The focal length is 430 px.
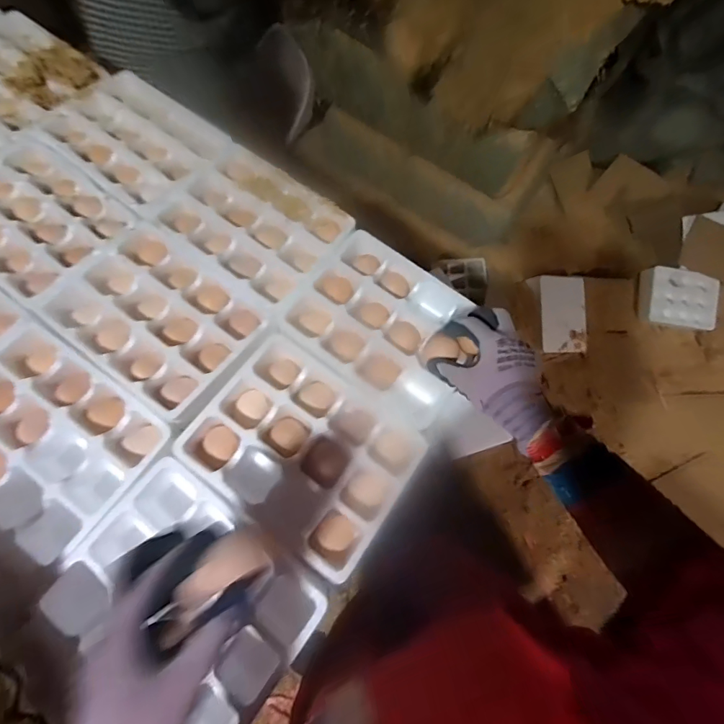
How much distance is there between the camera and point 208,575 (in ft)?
0.989

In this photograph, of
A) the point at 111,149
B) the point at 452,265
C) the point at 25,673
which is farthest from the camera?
the point at 452,265

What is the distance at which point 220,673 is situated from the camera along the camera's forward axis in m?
0.448

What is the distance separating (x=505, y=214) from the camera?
1286 millimetres

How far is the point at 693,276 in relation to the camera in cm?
140.9

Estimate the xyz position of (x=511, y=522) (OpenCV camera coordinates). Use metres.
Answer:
(0.434, 0.460, 1.258)

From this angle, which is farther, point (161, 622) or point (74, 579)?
point (74, 579)

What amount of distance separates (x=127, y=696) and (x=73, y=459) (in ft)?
1.182

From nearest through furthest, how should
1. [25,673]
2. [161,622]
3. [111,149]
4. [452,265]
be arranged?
[161,622] → [25,673] → [111,149] → [452,265]

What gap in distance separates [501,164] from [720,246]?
93.4 cm

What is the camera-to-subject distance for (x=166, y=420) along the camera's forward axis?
507 mm

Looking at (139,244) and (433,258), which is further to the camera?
(433,258)

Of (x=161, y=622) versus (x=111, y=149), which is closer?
(x=161, y=622)

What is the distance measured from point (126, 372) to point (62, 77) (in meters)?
0.514

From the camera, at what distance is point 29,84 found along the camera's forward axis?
0.662 m

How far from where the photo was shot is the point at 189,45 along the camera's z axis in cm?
88.7

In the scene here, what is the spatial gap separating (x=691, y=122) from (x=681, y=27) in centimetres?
29.5

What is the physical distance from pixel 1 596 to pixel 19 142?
24.50 inches

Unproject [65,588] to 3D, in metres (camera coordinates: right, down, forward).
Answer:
(-0.291, 0.221, 0.445)

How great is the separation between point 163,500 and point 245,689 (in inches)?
8.50

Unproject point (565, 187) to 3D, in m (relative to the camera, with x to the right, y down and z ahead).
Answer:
(0.772, -0.662, 1.559)

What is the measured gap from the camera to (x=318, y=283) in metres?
0.577

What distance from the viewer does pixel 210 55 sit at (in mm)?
910
